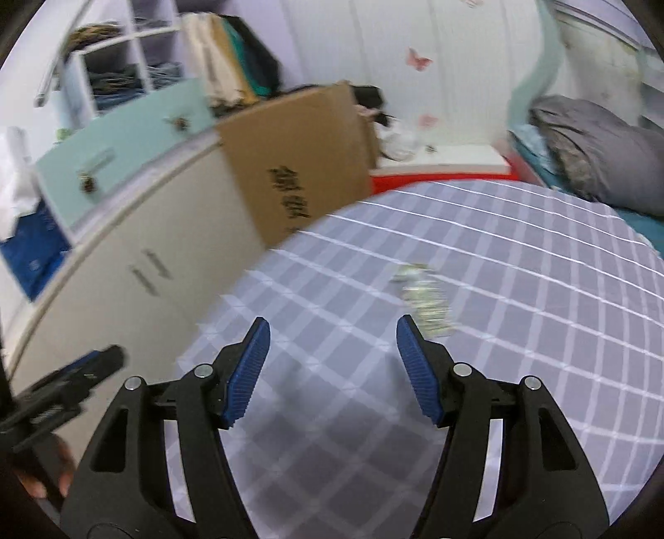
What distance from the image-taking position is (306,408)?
0.468 feet

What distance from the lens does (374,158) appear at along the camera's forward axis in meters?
1.134

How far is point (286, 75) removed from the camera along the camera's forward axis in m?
1.123

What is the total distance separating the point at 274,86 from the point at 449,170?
89.0 centimetres

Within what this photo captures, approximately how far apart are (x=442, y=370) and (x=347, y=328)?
11.3 centimetres

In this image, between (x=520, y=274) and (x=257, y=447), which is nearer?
(x=257, y=447)

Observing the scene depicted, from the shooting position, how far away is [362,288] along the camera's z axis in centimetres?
21.0

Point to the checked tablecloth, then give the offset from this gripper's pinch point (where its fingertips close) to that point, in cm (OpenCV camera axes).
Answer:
(519, 332), offset (13.1, 1.8, 1.1)

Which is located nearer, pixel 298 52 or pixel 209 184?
pixel 209 184

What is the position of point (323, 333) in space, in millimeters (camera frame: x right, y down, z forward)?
(-7, 58, 185)

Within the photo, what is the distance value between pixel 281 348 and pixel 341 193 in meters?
0.733

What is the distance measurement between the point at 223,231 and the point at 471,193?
857 mm

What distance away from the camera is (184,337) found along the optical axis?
0.727 metres

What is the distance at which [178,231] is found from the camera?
2.323ft

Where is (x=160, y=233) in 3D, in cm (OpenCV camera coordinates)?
(-52.1, -6.8, 64.4)

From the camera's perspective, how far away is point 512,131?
1002 mm

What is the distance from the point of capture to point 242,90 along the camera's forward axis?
85.6 cm

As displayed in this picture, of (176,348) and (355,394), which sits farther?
(176,348)
